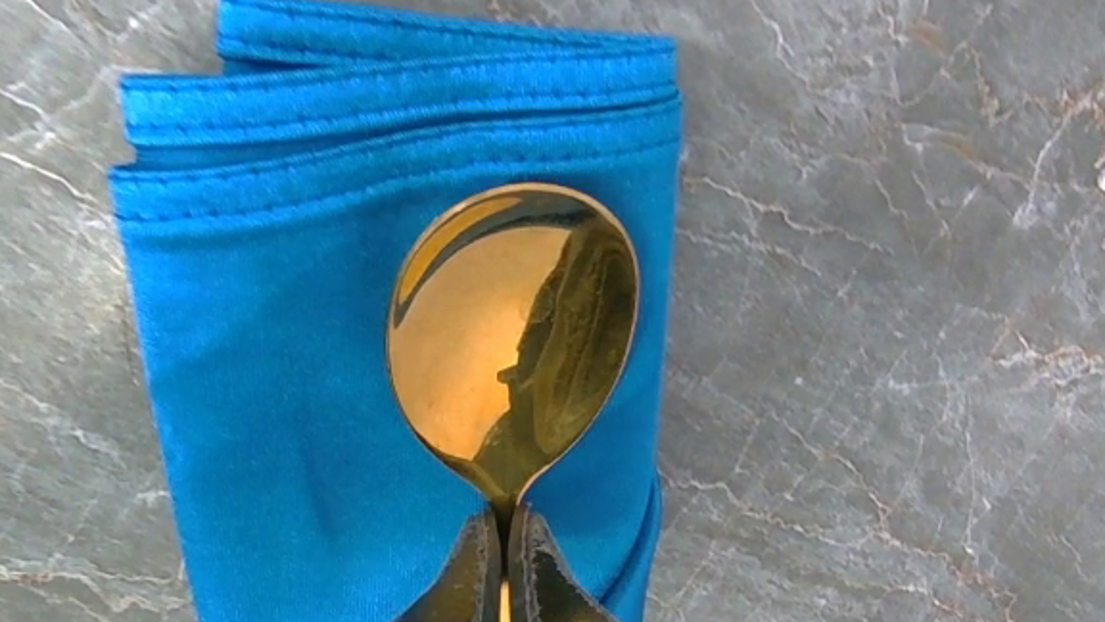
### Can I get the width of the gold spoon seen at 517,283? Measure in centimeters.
3.8 cm.

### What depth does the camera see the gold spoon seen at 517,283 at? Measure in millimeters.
124 mm.

